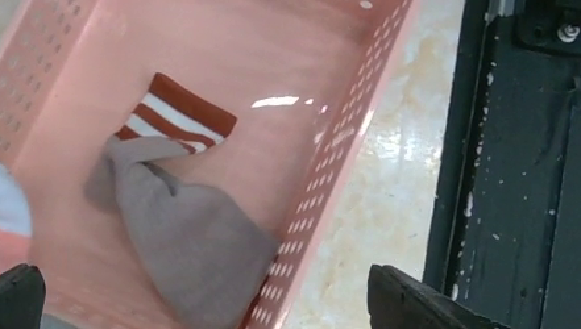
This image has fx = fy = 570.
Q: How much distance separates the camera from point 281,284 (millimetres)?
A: about 325 mm
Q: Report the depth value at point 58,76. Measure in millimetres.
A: about 386 mm
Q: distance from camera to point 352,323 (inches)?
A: about 15.5 in
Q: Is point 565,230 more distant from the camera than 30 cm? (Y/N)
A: Y
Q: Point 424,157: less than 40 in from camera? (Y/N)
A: Y
